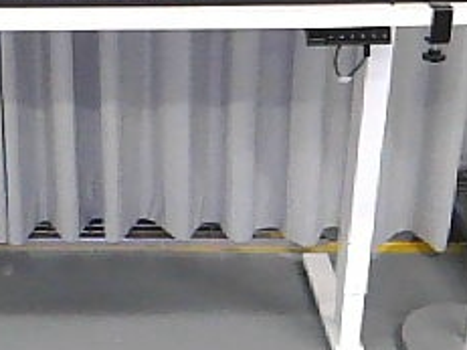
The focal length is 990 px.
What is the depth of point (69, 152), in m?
2.333
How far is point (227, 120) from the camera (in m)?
2.334
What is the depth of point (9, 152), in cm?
232.2
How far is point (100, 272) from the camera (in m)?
2.408
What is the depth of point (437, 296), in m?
2.333
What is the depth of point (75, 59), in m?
2.281
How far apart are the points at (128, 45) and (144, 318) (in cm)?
62.2
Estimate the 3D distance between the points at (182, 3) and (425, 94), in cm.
103.4
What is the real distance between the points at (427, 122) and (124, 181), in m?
0.731
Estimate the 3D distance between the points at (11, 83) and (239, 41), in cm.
52.6
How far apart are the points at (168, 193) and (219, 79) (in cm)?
31.2
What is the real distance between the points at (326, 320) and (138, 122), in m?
0.637
